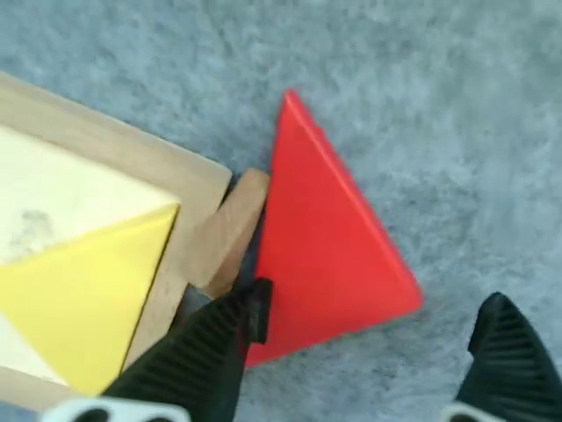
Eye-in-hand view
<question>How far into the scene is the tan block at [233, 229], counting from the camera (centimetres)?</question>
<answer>10.1 centimetres</answer>
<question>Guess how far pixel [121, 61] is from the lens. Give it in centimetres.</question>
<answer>8.6 centimetres</answer>
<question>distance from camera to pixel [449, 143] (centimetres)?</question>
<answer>9.0 centimetres</answer>
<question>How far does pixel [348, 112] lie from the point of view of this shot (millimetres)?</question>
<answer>88 millimetres</answer>
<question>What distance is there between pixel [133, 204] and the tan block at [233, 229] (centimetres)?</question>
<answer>2.5 centimetres</answer>
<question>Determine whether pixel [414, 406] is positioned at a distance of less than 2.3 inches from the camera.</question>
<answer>No</answer>
